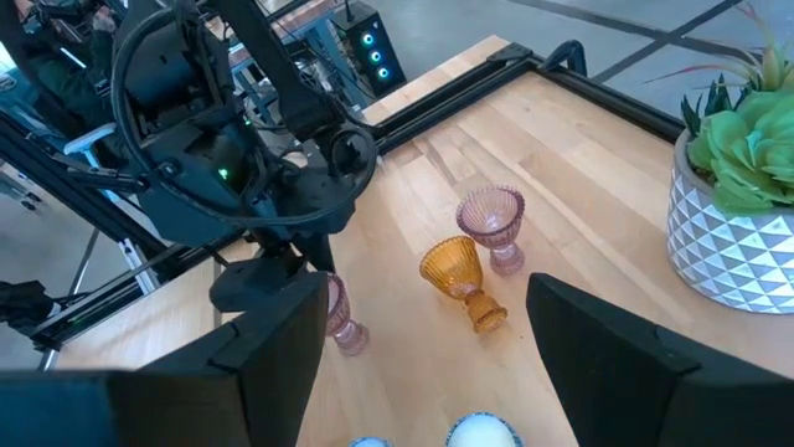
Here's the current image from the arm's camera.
how much further forward from the jaw tips to the pot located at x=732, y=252
In cm, please.

17.3

From the jaws, how far left or right is the pot in cm? Positive means right.

23.9

